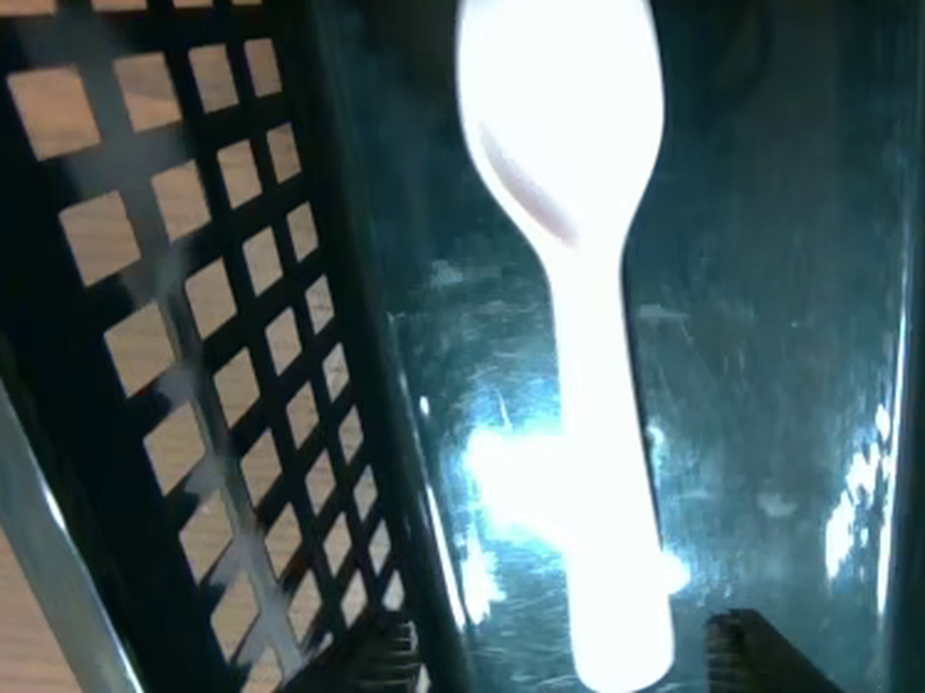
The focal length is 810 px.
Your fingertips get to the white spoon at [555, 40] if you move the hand 0.2 cm to the right, 6.3 cm up and 6.7 cm forward.
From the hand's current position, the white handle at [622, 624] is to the right.
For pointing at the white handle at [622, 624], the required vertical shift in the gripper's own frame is down.
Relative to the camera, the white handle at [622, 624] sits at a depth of 18.4 cm.
